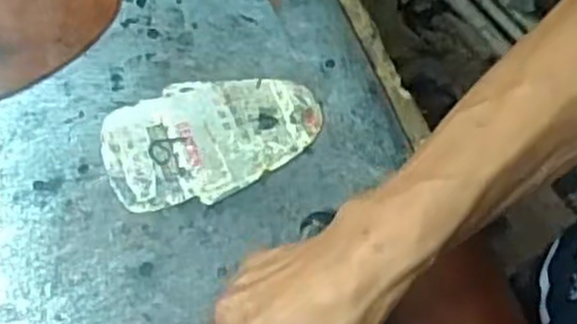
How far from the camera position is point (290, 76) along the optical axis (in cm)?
54.9

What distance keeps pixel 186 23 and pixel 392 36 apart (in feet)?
4.287

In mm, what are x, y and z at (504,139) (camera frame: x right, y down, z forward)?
(106, -11, 369)

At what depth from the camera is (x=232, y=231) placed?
0.488 metres

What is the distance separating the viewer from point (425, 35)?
5.863 feet

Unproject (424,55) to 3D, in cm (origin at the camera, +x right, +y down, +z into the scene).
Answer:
(32.1, -25.4, 177.7)

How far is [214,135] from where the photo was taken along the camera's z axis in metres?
0.521

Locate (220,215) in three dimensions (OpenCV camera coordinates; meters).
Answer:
(-0.045, 0.036, 0.492)

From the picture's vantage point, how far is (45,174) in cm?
50.1

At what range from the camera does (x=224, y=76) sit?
54.7 cm

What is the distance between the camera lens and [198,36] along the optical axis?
0.564 m

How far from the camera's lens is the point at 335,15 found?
1.901 feet

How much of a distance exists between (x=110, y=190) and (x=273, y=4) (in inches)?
7.77

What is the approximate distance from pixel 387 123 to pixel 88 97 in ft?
0.710

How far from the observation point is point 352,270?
36.8 cm

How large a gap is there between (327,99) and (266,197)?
0.091m
